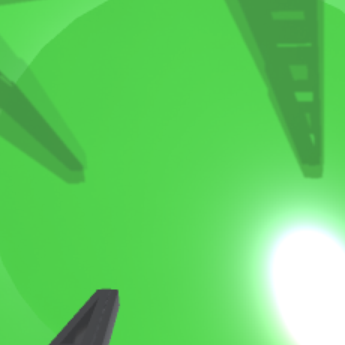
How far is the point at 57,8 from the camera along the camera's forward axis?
0.107 m

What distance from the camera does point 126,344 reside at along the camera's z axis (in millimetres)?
142

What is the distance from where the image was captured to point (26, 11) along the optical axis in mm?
107

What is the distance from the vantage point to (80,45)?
11.1cm

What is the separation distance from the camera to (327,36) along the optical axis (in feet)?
0.350

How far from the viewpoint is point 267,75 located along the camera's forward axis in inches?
4.36

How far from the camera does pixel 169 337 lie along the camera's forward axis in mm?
140
